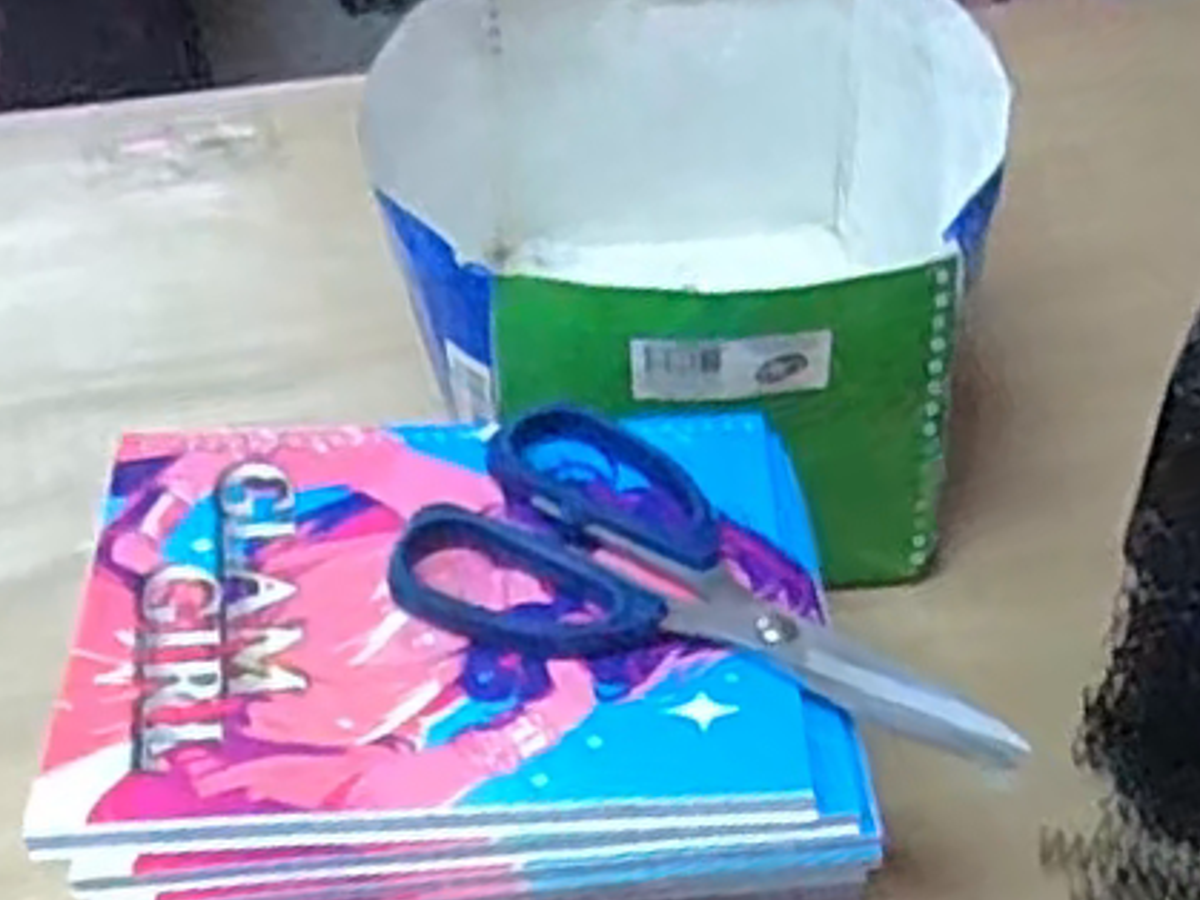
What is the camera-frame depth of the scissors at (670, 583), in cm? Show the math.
Edges: (386, 582), (1022, 736)
True size across the view: about 18.1 cm
Size in the image = sqrt((1022 - 386)^2 + (736 - 582)^2) = 654 px
Focal length: about 1690 px
Depth = focal length * true size / size in the image = 1690 * 18.1 / 654 = 46.8 cm
